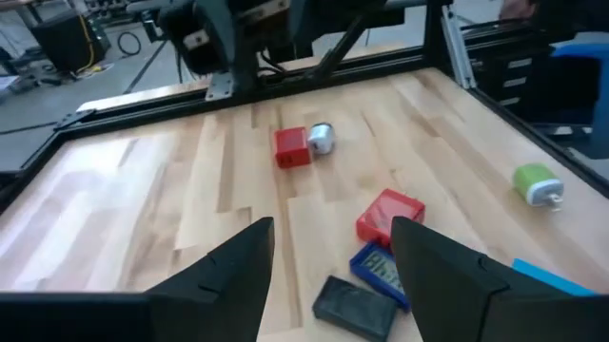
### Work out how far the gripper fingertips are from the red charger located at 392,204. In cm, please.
21.1

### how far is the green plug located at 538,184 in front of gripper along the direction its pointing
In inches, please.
7.1

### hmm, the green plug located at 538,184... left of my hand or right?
right

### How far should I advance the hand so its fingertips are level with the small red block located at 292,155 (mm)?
297

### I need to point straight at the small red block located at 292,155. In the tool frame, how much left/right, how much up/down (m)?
0.031 left, 0.061 down

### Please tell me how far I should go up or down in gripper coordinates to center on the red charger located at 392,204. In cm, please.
7.8 down

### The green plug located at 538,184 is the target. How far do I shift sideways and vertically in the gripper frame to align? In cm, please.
21.4 right, 5.6 down

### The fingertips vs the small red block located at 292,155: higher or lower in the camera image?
lower

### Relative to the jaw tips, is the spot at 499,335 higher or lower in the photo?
lower

